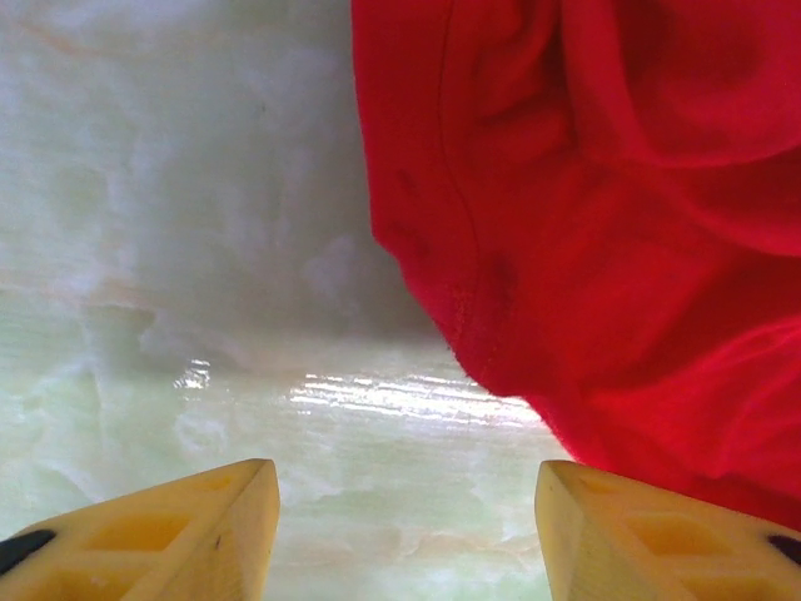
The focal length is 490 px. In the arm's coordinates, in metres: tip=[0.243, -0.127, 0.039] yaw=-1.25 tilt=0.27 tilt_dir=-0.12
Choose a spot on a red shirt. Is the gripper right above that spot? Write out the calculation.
Red shirt: pixel (600, 226)
Where the gripper would land: (394, 392)
Offset right in the picture ≈ 0.044 m
Offset up in the picture ≈ 0.041 m
Picture right, in the arm's axes = (cos(yaw), sin(yaw)) = (cos(-1.25), sin(-1.25)) = (0.315, -0.949)
Picture up, in the arm's axes = (-sin(yaw), cos(yaw)) = (0.949, 0.315)
Move = offset right · picture right + offset up · picture up = 0.044 · (0.315, -0.949) + 0.041 · (0.949, 0.315) = (0.053, -0.029) m
Target = tip + move = (0.243, -0.127) + (0.053, -0.029) = (0.296, -0.156) m
Length of the move = √(0.053² + (-0.029)²) = 0.060 m
Lined up (within 0.02 m)? 0.060 ≥ 0.02, so no
